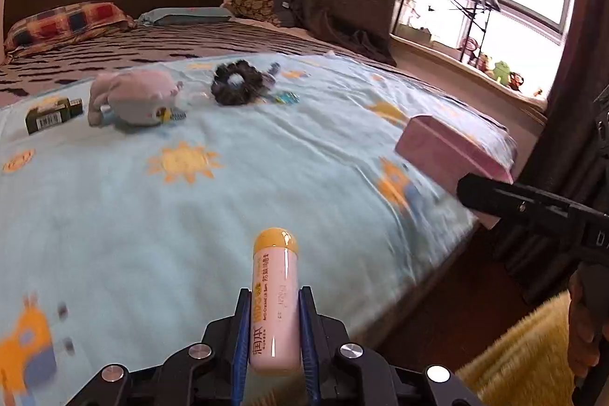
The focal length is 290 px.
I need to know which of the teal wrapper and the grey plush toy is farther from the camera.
The teal wrapper
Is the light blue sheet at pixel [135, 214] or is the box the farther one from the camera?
The light blue sheet
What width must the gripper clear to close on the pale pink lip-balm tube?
0.7 inches
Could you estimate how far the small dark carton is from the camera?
10.2 inches
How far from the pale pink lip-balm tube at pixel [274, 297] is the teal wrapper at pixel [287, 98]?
12.6 inches
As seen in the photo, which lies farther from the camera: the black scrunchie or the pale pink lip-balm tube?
The black scrunchie
